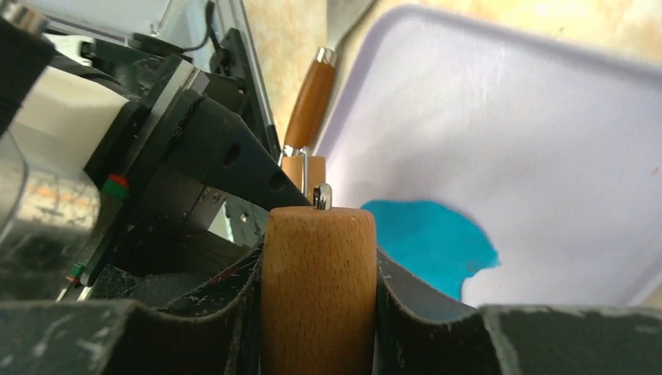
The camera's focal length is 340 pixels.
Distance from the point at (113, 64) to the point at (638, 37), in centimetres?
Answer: About 36.0 centimetres, straight-line.
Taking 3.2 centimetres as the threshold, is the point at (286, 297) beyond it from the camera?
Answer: yes
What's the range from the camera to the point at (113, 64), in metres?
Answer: Somewhere near 0.289 metres.
